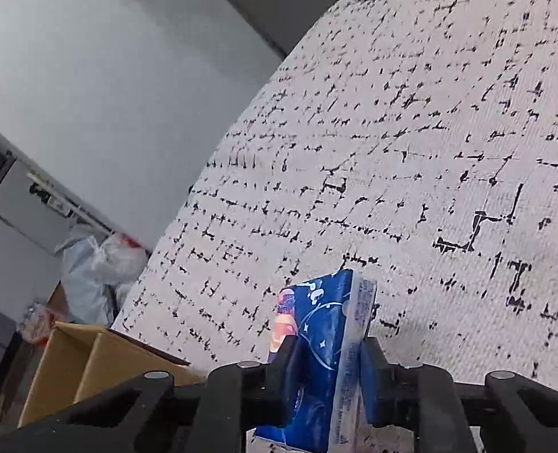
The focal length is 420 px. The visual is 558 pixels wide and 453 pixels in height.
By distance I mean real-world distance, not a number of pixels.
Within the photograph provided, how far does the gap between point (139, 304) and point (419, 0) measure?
0.46 m

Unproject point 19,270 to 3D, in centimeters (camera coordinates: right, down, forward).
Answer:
(-155.8, 24.1, 218.3)

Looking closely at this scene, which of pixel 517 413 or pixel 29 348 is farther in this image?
pixel 29 348

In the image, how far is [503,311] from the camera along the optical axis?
169 mm

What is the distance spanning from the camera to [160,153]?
142.3 centimetres

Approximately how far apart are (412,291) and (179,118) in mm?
1368

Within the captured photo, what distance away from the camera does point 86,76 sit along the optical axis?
122.8 centimetres

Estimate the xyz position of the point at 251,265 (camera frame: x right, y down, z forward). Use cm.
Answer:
(-2.3, 3.2, 34.6)

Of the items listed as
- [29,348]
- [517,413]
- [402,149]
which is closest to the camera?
[517,413]

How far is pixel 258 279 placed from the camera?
0.33m

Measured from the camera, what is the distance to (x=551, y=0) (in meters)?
0.26

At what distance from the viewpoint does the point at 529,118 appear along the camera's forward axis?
219mm

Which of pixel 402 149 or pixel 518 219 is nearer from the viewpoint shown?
pixel 518 219

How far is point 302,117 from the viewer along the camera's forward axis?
1.410 feet

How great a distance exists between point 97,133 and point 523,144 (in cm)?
132.9

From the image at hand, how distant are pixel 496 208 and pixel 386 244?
69 mm

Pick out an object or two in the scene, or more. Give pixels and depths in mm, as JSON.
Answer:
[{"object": "blue pocket tissue pack", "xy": [324, 351], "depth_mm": 133}]

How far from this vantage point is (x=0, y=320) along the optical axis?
8.230ft
